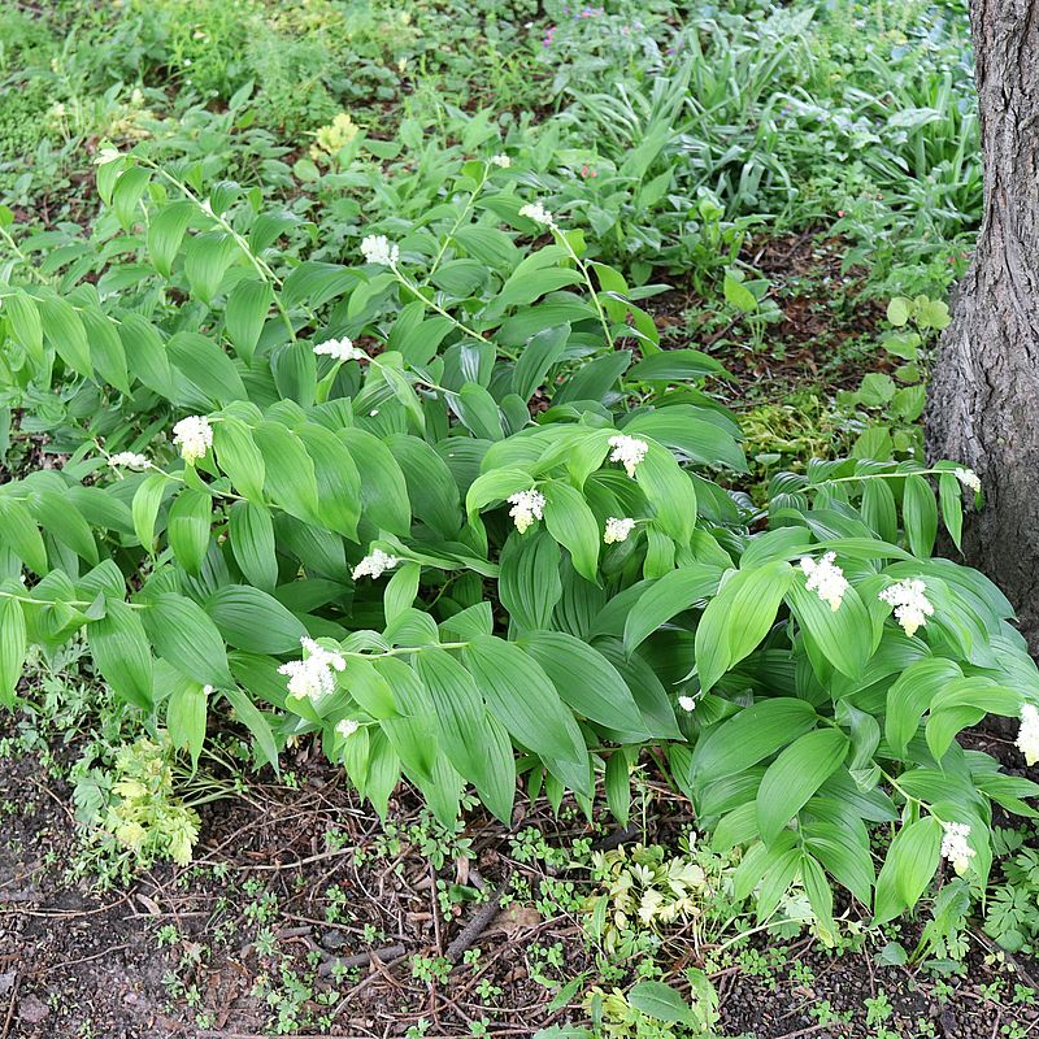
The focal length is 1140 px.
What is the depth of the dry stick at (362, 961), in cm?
227.1
